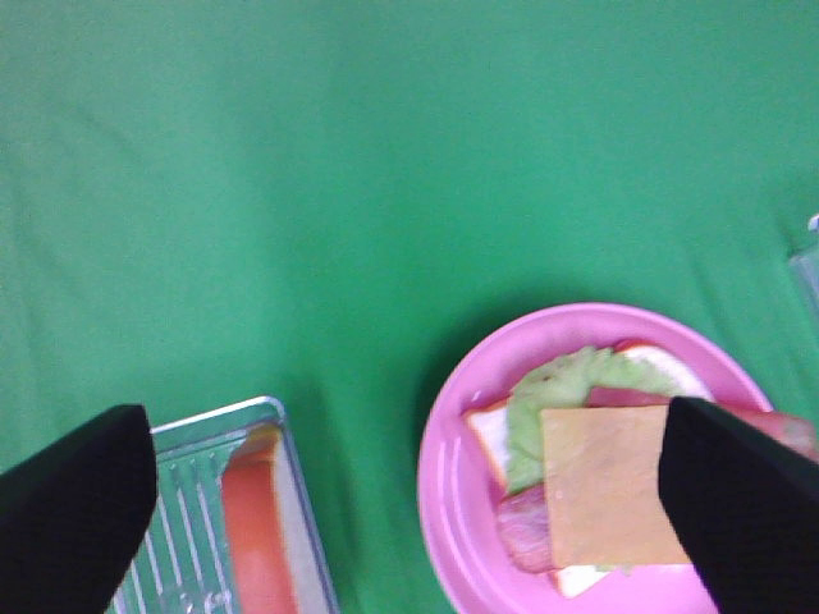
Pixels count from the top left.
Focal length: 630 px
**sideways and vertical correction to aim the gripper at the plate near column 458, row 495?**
Right: 32 mm / down: 169 mm

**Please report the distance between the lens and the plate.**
358 mm

